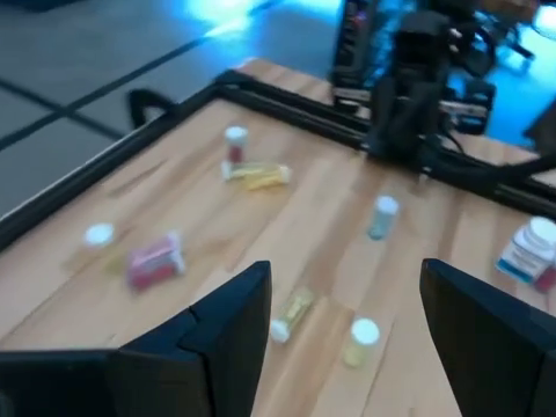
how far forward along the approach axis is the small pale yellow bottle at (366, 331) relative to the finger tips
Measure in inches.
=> 7.9 inches.
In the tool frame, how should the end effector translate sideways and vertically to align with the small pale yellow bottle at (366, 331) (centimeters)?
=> Right by 4.1 centimeters, then down by 17.4 centimeters.
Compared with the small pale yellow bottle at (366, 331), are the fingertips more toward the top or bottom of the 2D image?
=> Top.
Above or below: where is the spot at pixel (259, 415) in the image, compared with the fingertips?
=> Below.
